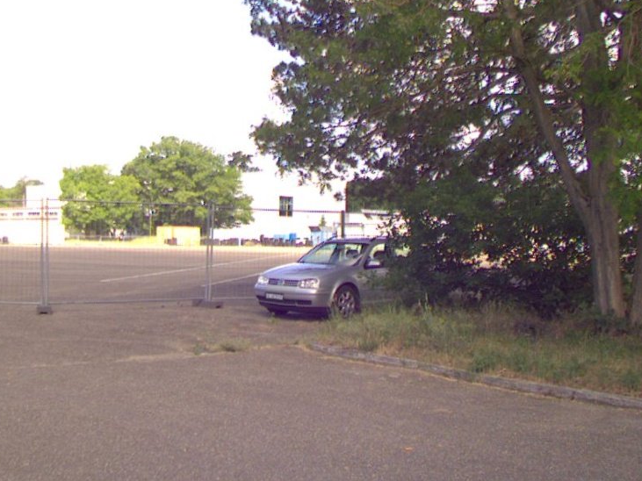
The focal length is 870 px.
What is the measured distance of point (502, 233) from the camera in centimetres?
1348

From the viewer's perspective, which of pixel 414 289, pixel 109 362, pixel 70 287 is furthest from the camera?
pixel 70 287

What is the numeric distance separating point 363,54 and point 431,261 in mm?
4163

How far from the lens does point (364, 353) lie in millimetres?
11030

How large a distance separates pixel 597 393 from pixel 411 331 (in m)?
2.82

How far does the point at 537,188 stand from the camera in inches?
530

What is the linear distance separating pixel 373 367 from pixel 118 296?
9.94m

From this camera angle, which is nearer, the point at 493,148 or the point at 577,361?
the point at 577,361

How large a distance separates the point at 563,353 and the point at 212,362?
3877mm

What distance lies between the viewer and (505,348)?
1004 centimetres

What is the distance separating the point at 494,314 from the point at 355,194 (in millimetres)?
8667

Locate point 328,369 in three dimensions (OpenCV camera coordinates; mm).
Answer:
(63, 1388, 9836)

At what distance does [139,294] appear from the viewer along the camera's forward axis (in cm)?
1949

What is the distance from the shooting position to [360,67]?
11.4m

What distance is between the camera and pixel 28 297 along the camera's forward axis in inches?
689

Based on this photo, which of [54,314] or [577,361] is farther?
[54,314]

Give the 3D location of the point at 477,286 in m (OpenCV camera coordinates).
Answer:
(2.39, 0.70, 14.18)

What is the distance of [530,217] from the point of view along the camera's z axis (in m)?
12.2

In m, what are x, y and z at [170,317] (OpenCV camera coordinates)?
(-2.58, 1.27, 14.77)

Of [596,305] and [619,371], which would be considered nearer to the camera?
[619,371]

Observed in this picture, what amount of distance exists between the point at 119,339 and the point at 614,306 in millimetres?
6480

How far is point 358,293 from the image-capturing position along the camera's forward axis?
15.6 m

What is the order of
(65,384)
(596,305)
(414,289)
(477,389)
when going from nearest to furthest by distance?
(65,384), (477,389), (596,305), (414,289)
